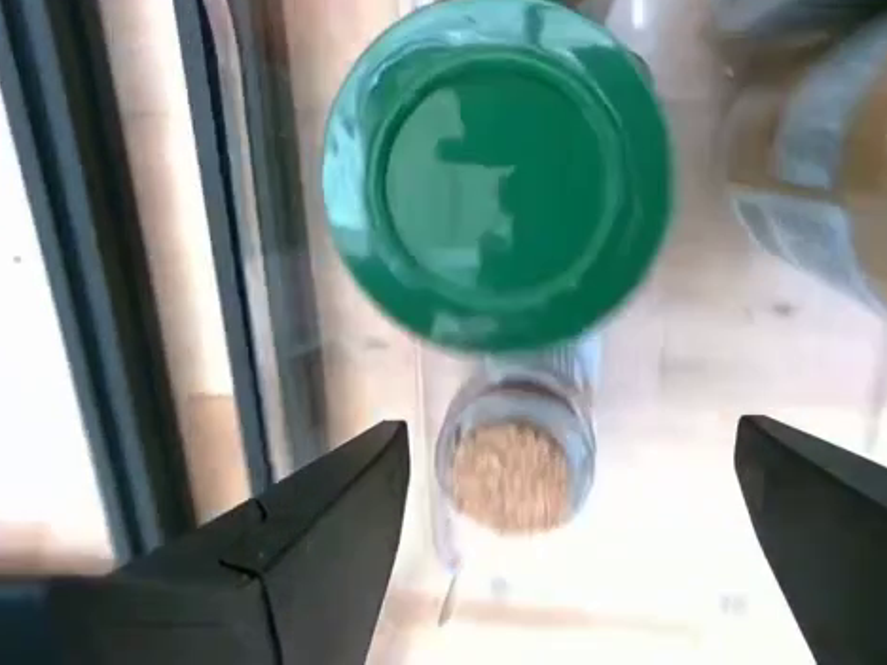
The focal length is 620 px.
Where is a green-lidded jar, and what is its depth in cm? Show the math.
Location: (495, 169)
Edge pixels: (325, 185), (669, 161)
Apparent size = √((669 - 325)² + (185 - 161)²) = 345 px
Actual size ≈ 4.2 cm
Depth = focal length · actual size / apparent size = 620 · 4.2 / 345 = 7.5 cm
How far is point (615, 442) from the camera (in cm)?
20.2
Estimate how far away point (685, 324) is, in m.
0.186
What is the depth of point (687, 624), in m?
0.224
